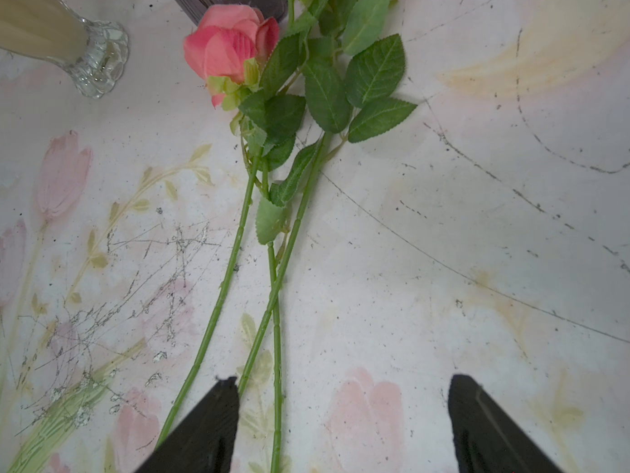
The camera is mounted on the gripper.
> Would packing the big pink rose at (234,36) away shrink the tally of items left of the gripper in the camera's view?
Yes.
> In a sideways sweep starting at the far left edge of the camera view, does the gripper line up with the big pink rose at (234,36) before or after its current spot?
Before.
